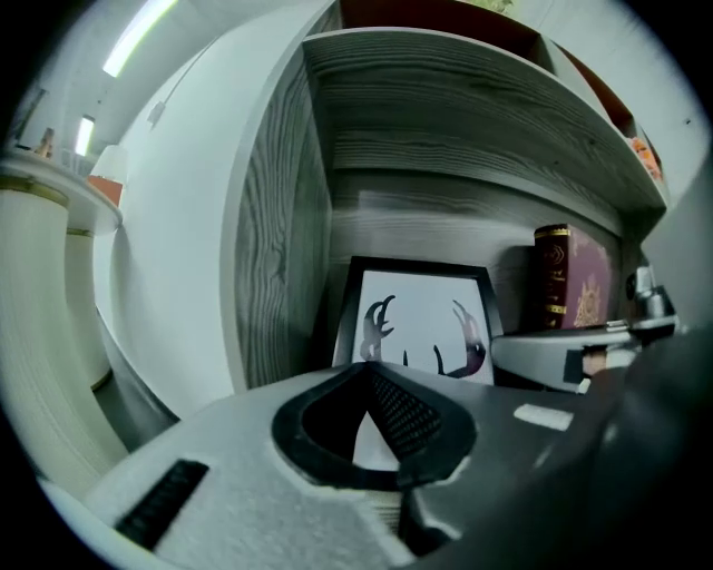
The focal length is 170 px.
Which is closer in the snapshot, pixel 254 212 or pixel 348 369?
pixel 254 212

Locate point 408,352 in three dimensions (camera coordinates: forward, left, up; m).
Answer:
(0.125, -0.037, -0.054)

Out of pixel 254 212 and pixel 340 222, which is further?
pixel 340 222

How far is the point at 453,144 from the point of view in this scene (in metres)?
0.149

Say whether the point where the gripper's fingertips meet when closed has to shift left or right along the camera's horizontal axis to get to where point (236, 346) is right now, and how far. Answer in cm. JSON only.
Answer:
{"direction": "left", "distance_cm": 6.7}

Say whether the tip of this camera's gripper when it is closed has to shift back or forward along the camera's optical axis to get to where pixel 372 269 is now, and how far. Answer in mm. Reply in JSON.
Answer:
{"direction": "forward", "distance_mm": 43}

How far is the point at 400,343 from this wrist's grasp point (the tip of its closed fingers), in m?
0.030

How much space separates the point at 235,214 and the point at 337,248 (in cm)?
13.3

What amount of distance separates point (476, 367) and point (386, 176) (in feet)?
0.715

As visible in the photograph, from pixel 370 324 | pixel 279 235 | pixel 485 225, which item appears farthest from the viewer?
pixel 485 225

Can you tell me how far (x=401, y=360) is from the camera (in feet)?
0.404

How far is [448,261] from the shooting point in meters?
0.179

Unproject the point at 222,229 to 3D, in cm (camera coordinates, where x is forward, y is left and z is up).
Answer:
(6.2, 6.3, 2.5)

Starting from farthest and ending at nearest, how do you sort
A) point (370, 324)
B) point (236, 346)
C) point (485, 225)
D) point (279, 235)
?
point (485, 225)
point (370, 324)
point (279, 235)
point (236, 346)

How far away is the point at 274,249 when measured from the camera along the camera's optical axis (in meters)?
0.091

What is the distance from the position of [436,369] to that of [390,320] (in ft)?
0.177

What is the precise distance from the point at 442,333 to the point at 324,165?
0.194 meters

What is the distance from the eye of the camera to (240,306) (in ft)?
0.220

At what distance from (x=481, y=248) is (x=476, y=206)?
0.052m

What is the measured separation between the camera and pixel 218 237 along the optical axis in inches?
2.44

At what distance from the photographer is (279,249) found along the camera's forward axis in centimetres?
9.5

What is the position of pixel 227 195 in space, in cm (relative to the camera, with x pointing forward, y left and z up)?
(6.0, 6.2, 4.1)

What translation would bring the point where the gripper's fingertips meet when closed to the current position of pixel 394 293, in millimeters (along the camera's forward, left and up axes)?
(34, -20, 45)

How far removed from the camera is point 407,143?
0.514ft

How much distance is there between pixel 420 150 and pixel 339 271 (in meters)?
0.170

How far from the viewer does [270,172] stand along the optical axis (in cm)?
7.5

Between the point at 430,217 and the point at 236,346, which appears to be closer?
the point at 236,346
